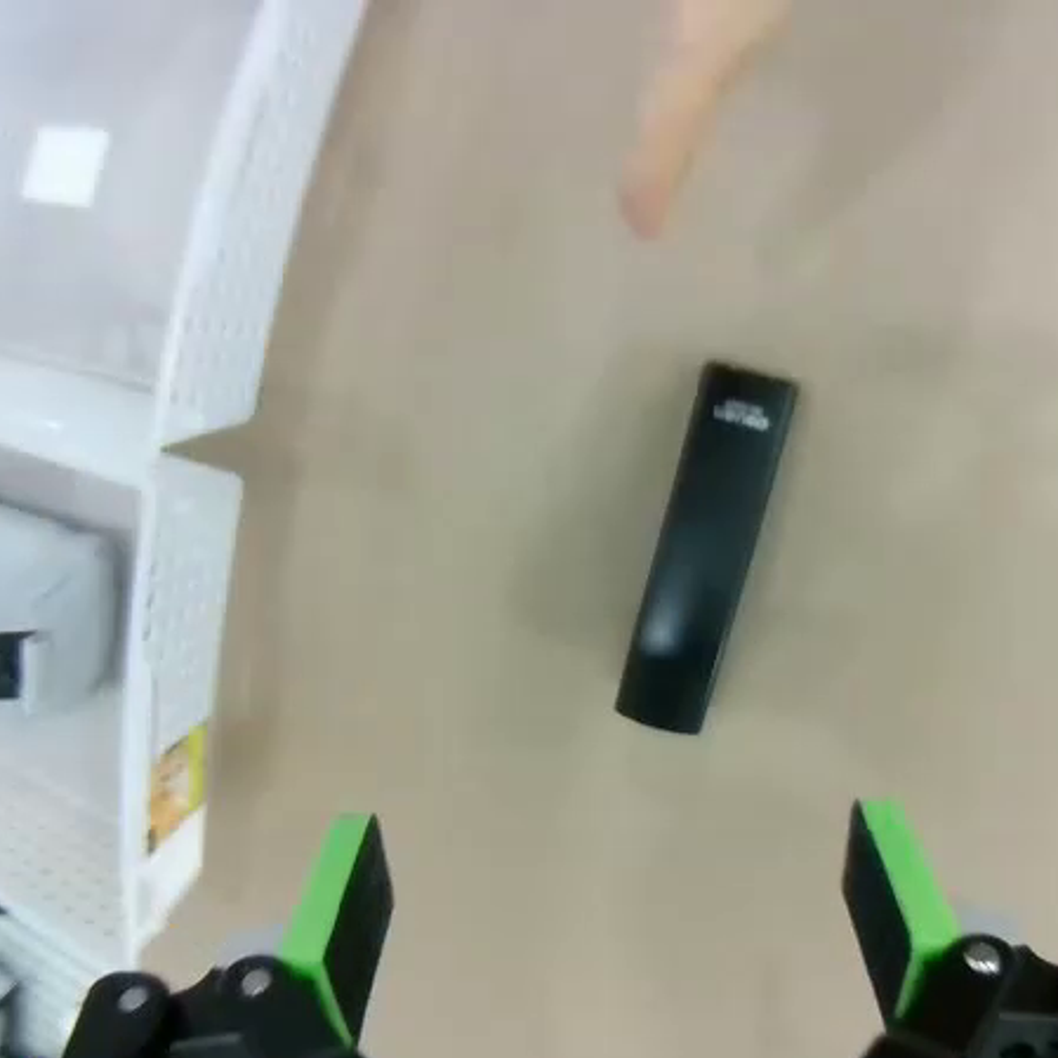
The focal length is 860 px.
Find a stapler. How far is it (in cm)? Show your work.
Location: (703, 550)
Opposite edges: (658, 729), (753, 372)
Size in pixels = √((753 − 658)² + (729 − 372)²) = 369 px
Physical size ≈ 10.9 cm
Distance = focal length × physical size / size in pixels = 860 × 10.9 / 369 = 25.4 cm
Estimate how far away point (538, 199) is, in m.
0.27
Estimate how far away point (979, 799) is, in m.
0.29
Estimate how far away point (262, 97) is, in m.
0.22
